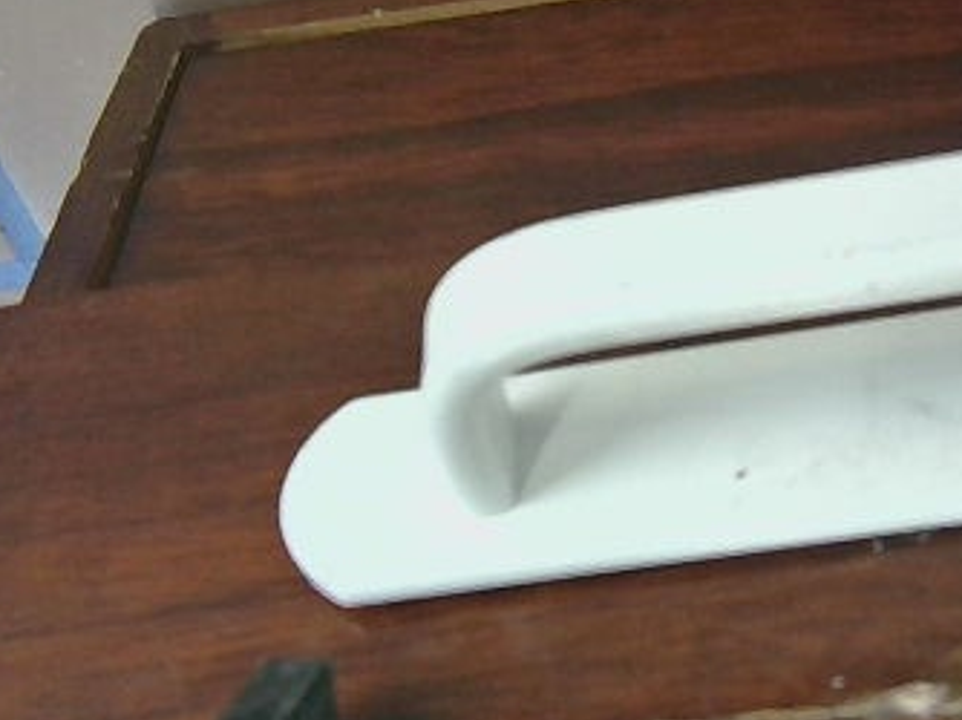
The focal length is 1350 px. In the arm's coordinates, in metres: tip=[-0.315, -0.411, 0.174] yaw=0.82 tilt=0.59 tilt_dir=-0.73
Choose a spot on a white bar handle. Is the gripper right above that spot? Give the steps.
White bar handle: at (902, 257)
Going straight down, the gripper lands at: (732, 652)
Offset right in the image ≈ 0.016 m
Offset up in the image ≈ 0.052 m
Image right, in the arm's axes = (cos(yaw), sin(yaw)) = (cos(0.82), sin(0.82)) = (0.682, 0.731)
Image up, in the arm's axes = (-sin(yaw), cos(yaw)) = (-0.731, 0.682)
Move = offset right * image right + offset up * image up = 0.016 * (0.682, 0.731) + 0.052 * (-0.731, 0.682) = (-0.027, 0.047) m
Target = tip + move = (-0.315, -0.411) + (-0.027, 0.047) = (-0.342, -0.364) m
Length of the move = sqrt((-0.027)^2 + 0.047^2) = 0.054 m
Lined up (within 0.02 m)? 0.054 >= 0.02, so no
